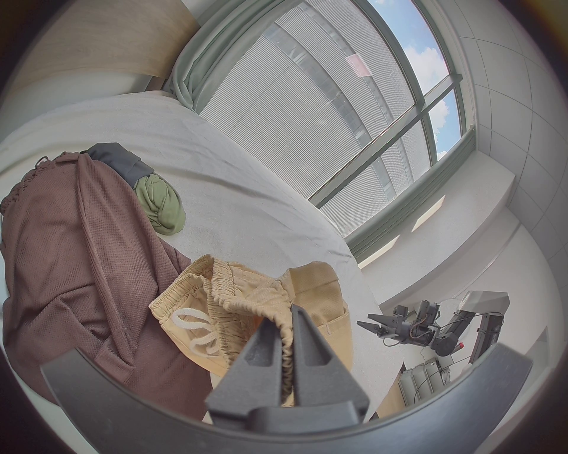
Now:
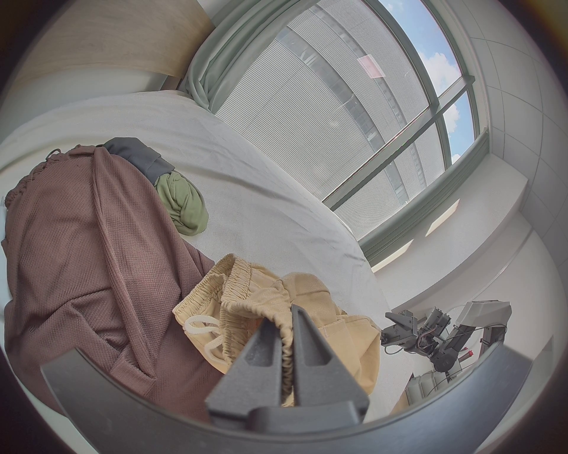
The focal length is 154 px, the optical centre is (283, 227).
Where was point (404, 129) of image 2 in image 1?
[389, 127]
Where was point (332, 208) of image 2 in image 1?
[318, 206]
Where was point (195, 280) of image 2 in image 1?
[171, 277]
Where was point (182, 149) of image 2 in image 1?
[163, 151]
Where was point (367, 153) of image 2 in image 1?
[355, 151]
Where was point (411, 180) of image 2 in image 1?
[398, 176]
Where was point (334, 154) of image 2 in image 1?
[319, 152]
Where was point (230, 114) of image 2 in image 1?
[215, 113]
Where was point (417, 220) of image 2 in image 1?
[403, 216]
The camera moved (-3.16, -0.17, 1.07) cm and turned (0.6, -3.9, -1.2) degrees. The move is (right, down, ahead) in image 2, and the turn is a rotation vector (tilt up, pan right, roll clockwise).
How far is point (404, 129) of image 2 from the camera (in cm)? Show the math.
Same point in image 1: (389, 127)
Lens distortion: too large to triangulate
Depth by eye ≈ 109.7 cm
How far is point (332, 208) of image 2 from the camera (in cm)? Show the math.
Same point in image 1: (318, 206)
Lens distortion: small
With the camera's turn undone = (318, 206) rotated by (-0.6, 3.9, 1.2) degrees = (330, 208)
Parallax in x = 330 − 332 = -2 px, too small to triangulate
Depth by eye ≈ 149.6 cm
